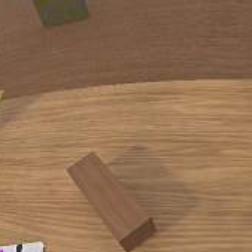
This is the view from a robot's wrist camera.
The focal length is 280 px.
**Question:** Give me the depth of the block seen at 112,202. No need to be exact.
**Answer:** 0.16 m

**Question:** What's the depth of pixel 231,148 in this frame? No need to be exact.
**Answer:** 0.19 m

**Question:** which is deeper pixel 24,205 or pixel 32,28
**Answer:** pixel 32,28

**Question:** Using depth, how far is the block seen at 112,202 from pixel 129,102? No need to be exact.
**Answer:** 0.11 m

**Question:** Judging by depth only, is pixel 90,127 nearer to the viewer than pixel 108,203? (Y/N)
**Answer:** N

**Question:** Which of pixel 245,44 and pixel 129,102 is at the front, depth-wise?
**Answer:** pixel 129,102

